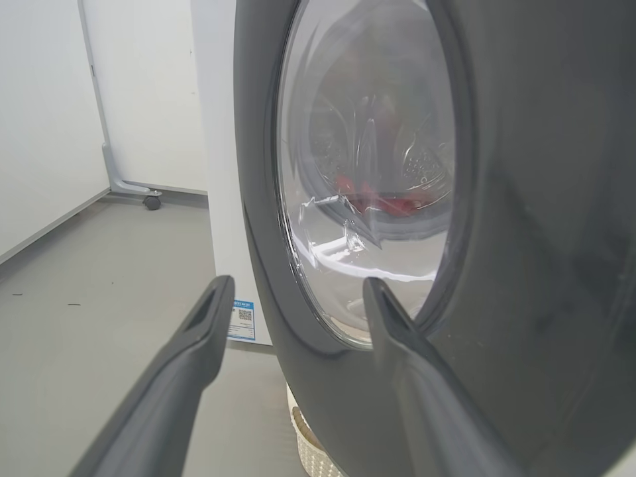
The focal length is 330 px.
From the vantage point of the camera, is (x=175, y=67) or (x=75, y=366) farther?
(x=175, y=67)

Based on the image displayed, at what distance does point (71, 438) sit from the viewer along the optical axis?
47.1 centimetres

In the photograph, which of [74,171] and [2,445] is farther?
[74,171]

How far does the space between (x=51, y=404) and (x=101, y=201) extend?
886mm

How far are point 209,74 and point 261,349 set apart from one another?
0.501m

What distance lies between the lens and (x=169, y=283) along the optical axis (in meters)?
0.814

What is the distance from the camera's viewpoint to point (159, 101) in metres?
1.010

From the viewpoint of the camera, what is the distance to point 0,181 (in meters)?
0.730

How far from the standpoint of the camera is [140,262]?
880 millimetres

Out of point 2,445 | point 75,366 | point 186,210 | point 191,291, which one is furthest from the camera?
point 186,210

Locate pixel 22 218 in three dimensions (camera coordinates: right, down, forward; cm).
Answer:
(-79.1, -5.2, 81.3)

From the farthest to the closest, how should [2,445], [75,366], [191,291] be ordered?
[191,291]
[75,366]
[2,445]

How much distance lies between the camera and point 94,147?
1041mm

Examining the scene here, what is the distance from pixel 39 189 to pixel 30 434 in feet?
2.210

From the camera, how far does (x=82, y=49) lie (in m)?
0.906

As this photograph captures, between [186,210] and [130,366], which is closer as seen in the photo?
[130,366]

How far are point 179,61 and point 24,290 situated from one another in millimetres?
750

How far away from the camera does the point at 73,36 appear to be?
0.862 m

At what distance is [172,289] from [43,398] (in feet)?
1.083

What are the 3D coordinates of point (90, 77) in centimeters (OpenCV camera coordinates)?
(-71.7, -50.7, 96.1)

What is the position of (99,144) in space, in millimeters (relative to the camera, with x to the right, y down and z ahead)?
(-752, -323, 1063)

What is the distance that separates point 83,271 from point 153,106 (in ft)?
1.843

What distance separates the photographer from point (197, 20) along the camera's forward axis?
0.374 metres
